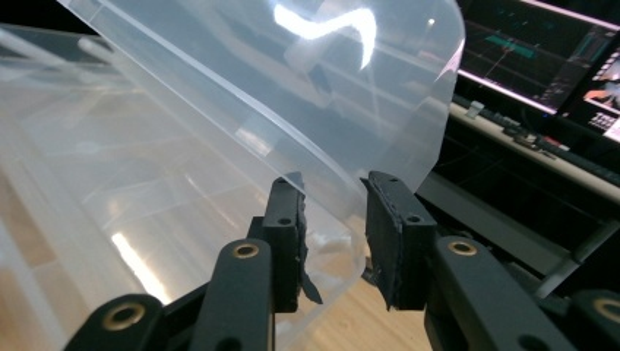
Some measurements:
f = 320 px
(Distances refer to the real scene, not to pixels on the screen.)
Give me the direct distance from pixel <557, 125> to pixel <588, 201>. Roughly is fine. Reply in plain English. Answer: Pixel <588, 201> lies at a distance from pixel <557, 125> of about 0.6 m.
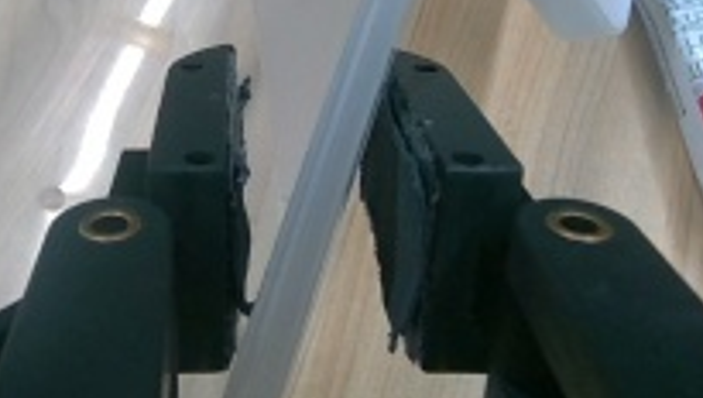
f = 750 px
Give me the direct distance from pixel <399, 358> to pixel <60, 300>. Roughly is fine. Reply in plain English. Answer: Pixel <60, 300> lies at a distance from pixel <399, 358> of about 0.1 m.
